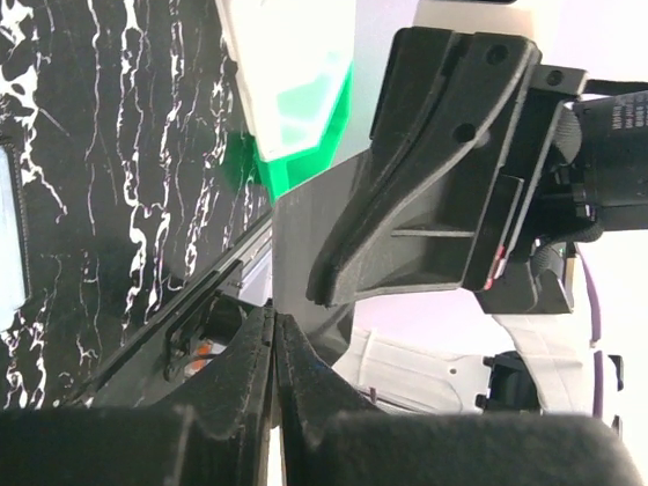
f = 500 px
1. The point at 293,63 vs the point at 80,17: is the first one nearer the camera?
nope
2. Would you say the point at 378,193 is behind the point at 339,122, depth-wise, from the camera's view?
nope
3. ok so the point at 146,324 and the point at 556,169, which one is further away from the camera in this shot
That's the point at 146,324.
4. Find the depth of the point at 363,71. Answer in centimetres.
It's roughly 73.3 cm from the lens.
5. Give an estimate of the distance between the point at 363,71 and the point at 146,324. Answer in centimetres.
Looks like 47.6 cm.
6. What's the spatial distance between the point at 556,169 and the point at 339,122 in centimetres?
Around 49.2 cm.
